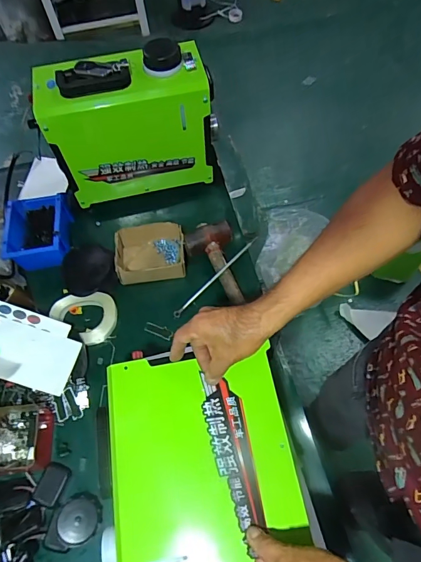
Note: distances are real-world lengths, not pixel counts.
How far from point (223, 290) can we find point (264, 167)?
1407 millimetres

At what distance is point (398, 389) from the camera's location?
373mm

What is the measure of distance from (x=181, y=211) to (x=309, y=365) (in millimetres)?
840

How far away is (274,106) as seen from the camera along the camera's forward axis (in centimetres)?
213.0

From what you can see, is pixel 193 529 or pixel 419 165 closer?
pixel 419 165

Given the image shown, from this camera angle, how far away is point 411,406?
35.0 cm

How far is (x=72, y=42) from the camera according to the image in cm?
222.1

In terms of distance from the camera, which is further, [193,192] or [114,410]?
[193,192]

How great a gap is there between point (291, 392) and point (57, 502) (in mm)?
421

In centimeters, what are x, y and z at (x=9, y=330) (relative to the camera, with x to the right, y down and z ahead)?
(-35.9, 8.8, 68.4)

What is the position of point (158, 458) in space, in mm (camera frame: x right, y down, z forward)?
(-71, 241, 521)

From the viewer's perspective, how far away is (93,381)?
69.3 cm

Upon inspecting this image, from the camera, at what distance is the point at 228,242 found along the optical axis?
2.615 feet

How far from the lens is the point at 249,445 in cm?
50.6

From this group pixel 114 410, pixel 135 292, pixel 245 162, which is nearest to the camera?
pixel 114 410

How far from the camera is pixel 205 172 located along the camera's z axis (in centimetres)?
83.7

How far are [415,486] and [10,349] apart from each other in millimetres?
635

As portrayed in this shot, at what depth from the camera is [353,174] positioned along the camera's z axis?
1917 millimetres

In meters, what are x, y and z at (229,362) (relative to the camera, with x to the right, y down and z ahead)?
(0.025, 0.105, 0.495)

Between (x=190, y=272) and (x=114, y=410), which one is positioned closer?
(x=114, y=410)

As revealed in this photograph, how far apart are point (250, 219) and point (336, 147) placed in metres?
0.694

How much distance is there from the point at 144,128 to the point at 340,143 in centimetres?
162.0

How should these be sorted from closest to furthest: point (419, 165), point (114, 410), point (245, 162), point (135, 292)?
1. point (419, 165)
2. point (114, 410)
3. point (135, 292)
4. point (245, 162)
